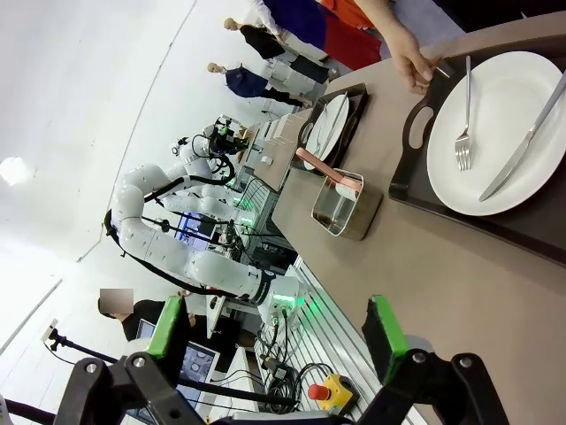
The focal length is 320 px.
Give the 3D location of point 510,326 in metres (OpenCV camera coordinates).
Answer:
(0.245, 0.116, 0.273)

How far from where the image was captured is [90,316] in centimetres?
309.0

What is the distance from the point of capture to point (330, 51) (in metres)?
2.407

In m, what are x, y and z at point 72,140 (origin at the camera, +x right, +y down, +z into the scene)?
(-3.131, -1.159, 3.919)

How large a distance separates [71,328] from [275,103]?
4.779 m

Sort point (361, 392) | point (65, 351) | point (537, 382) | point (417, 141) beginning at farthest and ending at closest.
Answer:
point (65, 351) → point (361, 392) → point (417, 141) → point (537, 382)

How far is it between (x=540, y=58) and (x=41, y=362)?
3.458 meters

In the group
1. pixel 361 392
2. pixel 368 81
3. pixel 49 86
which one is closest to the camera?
pixel 361 392

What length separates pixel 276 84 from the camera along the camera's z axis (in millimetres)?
5260

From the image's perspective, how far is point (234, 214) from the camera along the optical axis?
2.223 metres

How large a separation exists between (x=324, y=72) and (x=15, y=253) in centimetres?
523.4

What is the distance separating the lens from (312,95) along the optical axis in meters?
5.193

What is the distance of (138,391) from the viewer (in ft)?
0.270

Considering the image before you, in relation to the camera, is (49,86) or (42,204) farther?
(42,204)

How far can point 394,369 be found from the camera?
94 millimetres

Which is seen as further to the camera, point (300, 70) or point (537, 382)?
point (300, 70)

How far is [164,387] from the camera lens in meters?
0.079

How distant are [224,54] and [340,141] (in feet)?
14.091

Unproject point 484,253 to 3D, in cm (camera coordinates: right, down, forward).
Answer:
(24.8, 4.3, 34.4)

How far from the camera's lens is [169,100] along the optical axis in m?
4.279

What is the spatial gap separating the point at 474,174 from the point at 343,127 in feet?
1.638

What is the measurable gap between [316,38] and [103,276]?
3.971 meters

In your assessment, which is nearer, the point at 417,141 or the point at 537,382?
the point at 537,382
